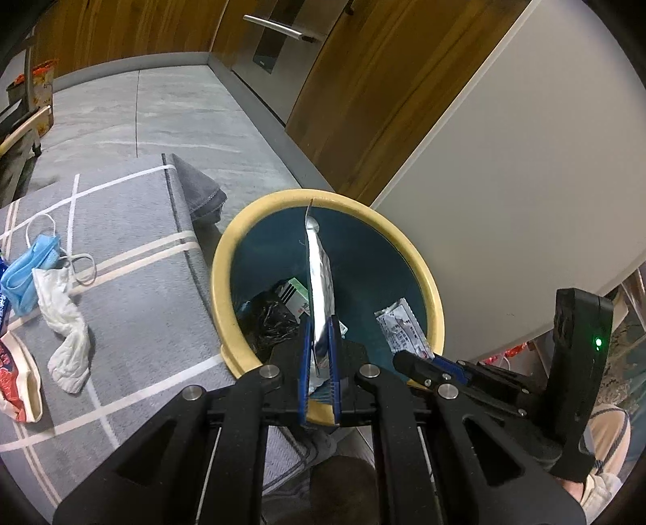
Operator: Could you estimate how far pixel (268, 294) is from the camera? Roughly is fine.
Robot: Approx. 41 cm.
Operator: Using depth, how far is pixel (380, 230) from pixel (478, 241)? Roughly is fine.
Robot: Approx. 13 cm.
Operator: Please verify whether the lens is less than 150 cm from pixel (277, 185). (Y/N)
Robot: Y.
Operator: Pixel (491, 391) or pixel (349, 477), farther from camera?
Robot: Pixel (349, 477).
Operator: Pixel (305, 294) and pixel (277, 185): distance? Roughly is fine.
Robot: Approx. 40 cm.
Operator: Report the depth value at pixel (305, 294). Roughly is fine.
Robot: Approx. 41 cm.
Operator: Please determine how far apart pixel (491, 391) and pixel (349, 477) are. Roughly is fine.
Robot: Approx. 29 cm.
